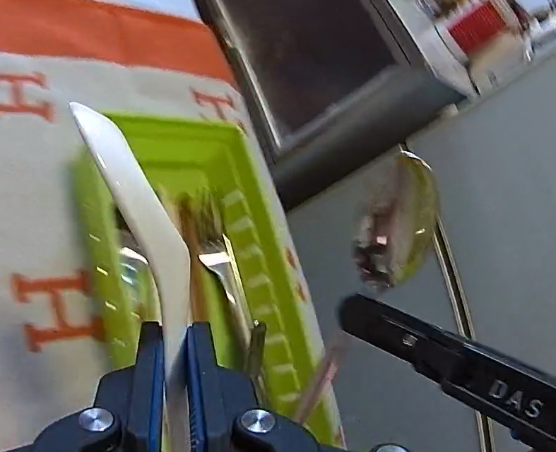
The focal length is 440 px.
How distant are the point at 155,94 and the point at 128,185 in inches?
9.03

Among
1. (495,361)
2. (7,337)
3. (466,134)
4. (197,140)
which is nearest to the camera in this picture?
(495,361)

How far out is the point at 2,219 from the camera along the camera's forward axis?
203 mm

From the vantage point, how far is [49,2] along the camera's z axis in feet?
0.918

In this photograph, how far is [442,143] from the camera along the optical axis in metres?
0.587

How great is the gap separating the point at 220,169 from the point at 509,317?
0.454 meters

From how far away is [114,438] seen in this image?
70 millimetres

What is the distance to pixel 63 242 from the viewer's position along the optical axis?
224mm

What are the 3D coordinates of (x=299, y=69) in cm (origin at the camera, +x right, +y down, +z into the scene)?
(4.6, -26.9, 72.7)

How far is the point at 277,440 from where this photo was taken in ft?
0.246

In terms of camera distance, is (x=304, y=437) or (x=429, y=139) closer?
(x=304, y=437)

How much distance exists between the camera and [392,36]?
1.950 feet

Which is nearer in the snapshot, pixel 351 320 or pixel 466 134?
pixel 351 320

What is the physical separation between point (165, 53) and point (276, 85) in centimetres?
43.9

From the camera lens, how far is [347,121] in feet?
2.201

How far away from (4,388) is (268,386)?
0.168 metres

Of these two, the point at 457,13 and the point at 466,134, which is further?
the point at 457,13

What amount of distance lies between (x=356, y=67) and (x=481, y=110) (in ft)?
0.695

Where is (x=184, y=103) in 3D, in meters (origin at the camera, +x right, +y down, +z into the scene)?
(-0.072, -0.098, 0.333)

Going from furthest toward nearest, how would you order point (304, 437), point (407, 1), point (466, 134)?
1. point (407, 1)
2. point (466, 134)
3. point (304, 437)

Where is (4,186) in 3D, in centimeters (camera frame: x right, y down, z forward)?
(-15.3, -2.3, 21.0)

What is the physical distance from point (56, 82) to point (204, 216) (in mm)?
141

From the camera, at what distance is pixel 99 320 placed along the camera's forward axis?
0.732 ft
